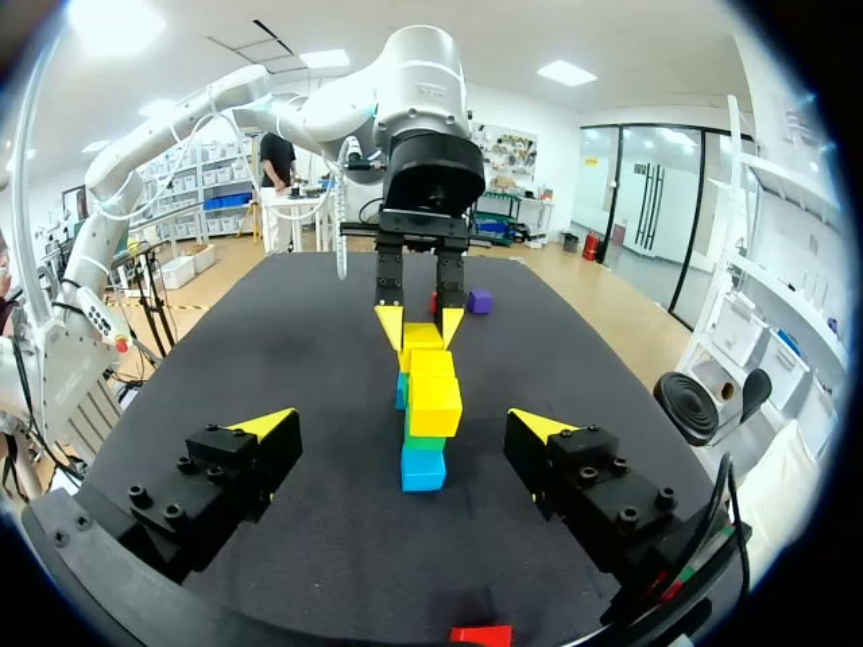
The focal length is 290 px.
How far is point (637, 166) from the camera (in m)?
2.69
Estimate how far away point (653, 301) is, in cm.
267.8
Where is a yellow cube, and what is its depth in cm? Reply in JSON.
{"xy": [433, 394], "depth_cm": 17.5}
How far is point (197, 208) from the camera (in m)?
3.03
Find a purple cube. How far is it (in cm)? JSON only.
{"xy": [480, 297], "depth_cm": 45.1}
